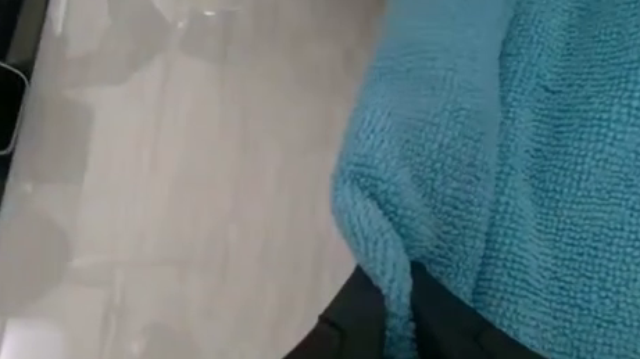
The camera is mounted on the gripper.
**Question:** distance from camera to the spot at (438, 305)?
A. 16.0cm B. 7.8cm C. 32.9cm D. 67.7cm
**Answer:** B.

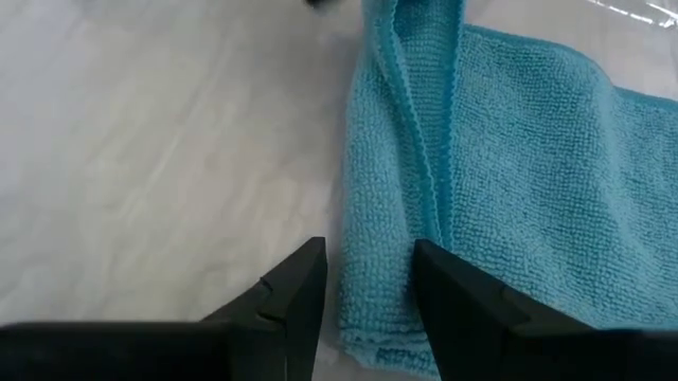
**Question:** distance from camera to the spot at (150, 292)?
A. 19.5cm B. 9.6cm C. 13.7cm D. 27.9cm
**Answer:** B.

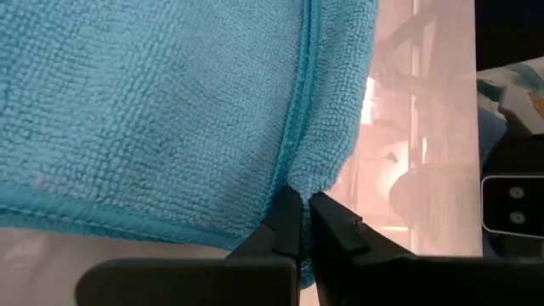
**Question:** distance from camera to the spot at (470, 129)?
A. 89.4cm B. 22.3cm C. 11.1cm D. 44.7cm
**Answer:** B.

